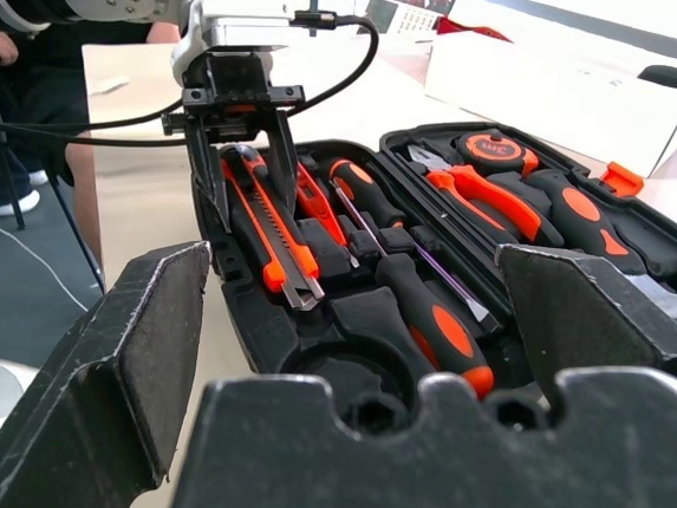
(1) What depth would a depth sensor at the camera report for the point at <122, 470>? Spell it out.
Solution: Six centimetres
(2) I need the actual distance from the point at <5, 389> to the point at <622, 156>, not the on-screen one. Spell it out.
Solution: Fifty-seven centimetres
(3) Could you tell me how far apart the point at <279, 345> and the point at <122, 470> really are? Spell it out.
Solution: Fifteen centimetres
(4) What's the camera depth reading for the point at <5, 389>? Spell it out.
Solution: Thirty-six centimetres
